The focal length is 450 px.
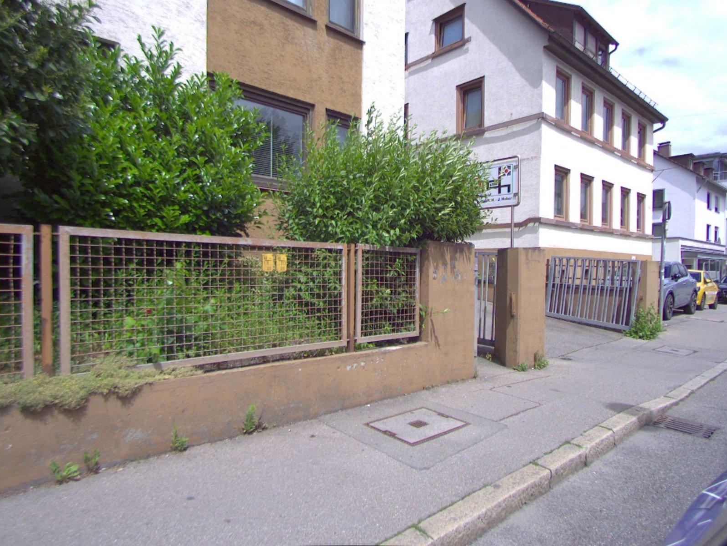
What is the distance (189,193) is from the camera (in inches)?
168

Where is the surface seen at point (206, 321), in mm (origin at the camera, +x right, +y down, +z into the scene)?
(-1308, 387, 3728)

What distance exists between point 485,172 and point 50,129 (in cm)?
511

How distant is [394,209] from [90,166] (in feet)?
8.91

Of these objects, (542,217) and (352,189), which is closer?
(352,189)

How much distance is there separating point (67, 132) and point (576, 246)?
14.0 metres

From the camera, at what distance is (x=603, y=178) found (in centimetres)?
1583

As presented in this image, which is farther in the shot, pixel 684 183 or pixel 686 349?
pixel 684 183

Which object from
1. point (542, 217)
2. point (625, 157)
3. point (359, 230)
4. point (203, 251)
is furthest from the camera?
point (625, 157)

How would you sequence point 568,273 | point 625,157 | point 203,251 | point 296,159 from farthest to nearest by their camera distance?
point 625,157 → point 568,273 → point 296,159 → point 203,251

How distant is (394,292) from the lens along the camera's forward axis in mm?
5043

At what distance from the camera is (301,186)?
5.12 meters

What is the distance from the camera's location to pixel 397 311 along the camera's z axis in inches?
192

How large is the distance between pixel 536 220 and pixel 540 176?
1203 mm

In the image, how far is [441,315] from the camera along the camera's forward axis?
16.8ft

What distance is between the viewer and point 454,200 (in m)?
5.19

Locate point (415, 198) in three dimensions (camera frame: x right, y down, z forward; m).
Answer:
(0.56, -0.78, 4.92)

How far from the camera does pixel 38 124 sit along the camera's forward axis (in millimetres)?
3142

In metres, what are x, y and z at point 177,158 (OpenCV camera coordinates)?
(-1.77, -1.05, 4.23)

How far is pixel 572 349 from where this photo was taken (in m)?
8.18

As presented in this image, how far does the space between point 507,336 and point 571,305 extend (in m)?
6.50

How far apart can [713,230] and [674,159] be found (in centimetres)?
819

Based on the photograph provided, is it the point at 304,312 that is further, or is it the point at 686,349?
the point at 686,349
